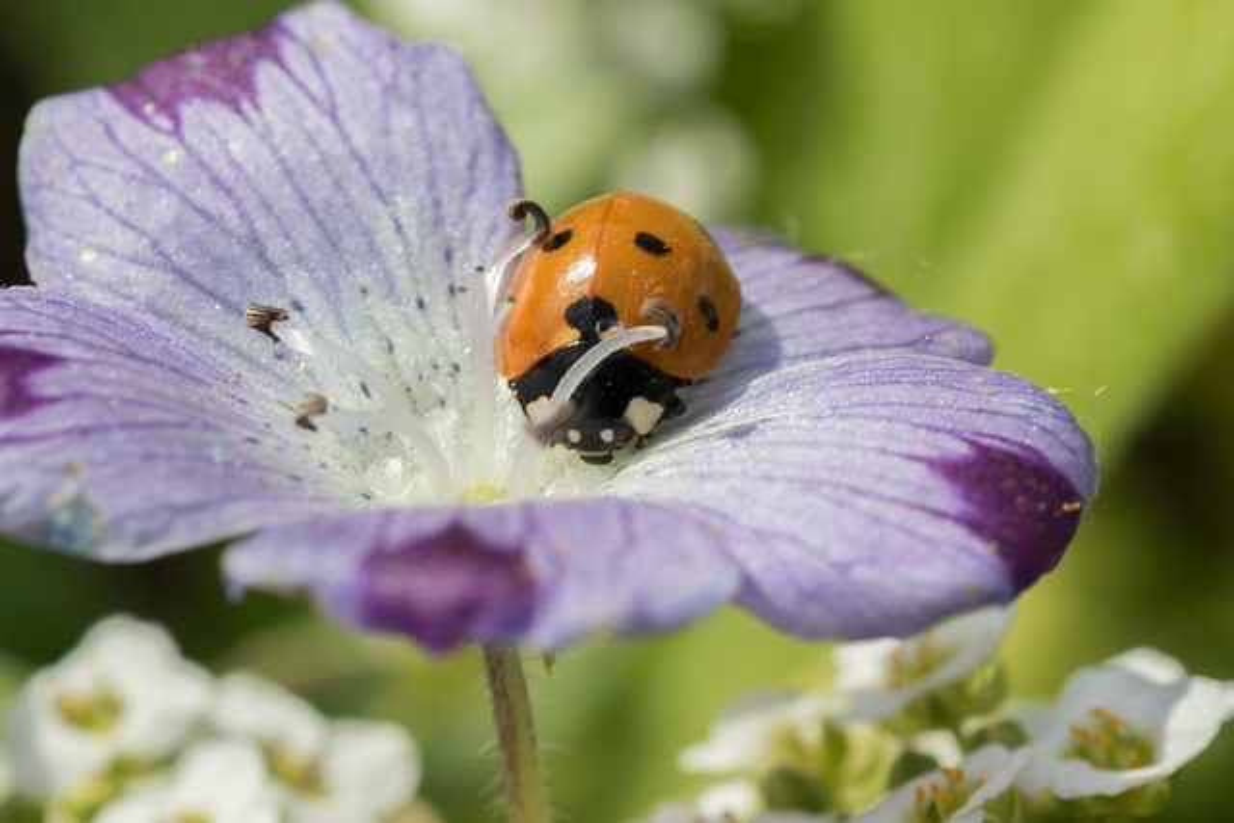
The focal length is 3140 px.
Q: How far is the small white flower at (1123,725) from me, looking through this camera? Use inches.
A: 3.1 in.
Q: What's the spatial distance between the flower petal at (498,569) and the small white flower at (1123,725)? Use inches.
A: 0.8 in.
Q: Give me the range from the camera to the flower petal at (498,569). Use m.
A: 0.065 m.
